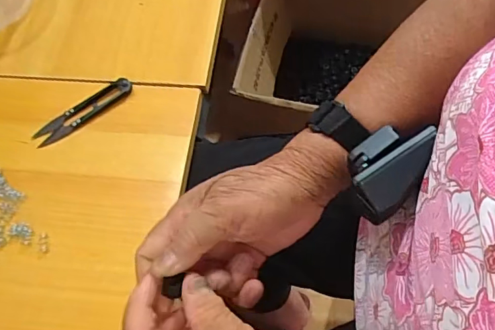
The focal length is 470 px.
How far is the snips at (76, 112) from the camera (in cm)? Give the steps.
Opposite edges: (38, 145), (132, 85)
Physical span ≈ 10.9 cm
Span in pixels = √((132 − 38)² + (145 − 85)²) = 112 px
Distance from the camera = focal length × physical span / span in pixels = 470 × 10.9 / 112 = 45.7 cm
